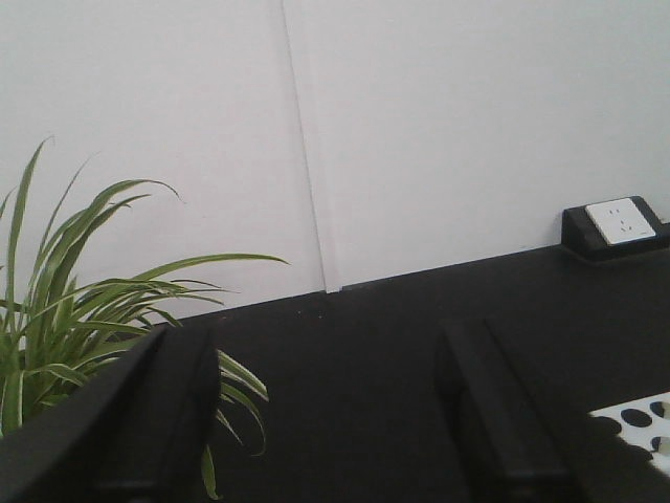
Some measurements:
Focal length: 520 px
Input: How much distance separates the camera from point 150,441 (cm)? Roughly is fine.
Output: 8 cm
Input: Compare the depth of point 134,24 and point 290,455; which is closer to the camera?
Output: point 290,455
Input: What depth does the camera see point 272,78 at (cm)? Roughly is fine.
Output: 77 cm
Input: Is point 216,64 further away from the camera than point 612,79? Yes or no?
Output: no
Input: Checking: how far is point 567,81 from my camera right now (cm)? Roughly is fine.
Output: 85 cm
